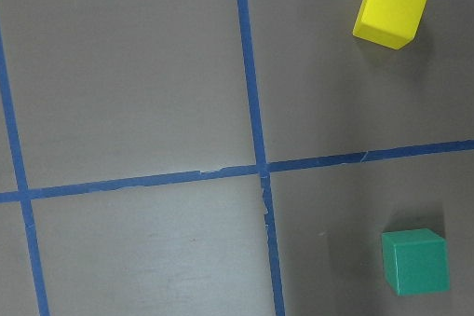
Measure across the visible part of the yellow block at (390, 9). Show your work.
Real size: about 5.2 cm
Edge pixels: (363, 0), (420, 19)
Size in pixels = sqrt((420 - 363)^2 + (19 - 0)^2) = 60 px
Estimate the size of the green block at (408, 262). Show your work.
Real size: about 5.8 cm
Edge pixels: (385, 265), (447, 258)
Size in pixels = sqrt((447 - 385)^2 + (265 - 258)^2) = 62 px
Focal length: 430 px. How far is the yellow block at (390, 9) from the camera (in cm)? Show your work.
Distance from the camera = focal length * real size / size in pixels = 430 * 5.2 / 60 = 37.3 cm
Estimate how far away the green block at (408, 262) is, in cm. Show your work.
Distance from the camera = focal length * real size / size in pixels = 430 * 5.8 / 62 = 40.2 cm
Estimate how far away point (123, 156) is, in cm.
42.7
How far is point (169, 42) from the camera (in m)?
0.418
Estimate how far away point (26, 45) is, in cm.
41.4
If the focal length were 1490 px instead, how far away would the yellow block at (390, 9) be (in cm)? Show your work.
Distance from the camera = focal length * real size / size in pixels = 1490 * 5.2 / 60 = 129.1 cm
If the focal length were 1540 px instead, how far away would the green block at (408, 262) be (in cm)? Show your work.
Distance from the camera = focal length * real size / size in pixels = 1540 * 5.8 / 62 = 144.1 cm
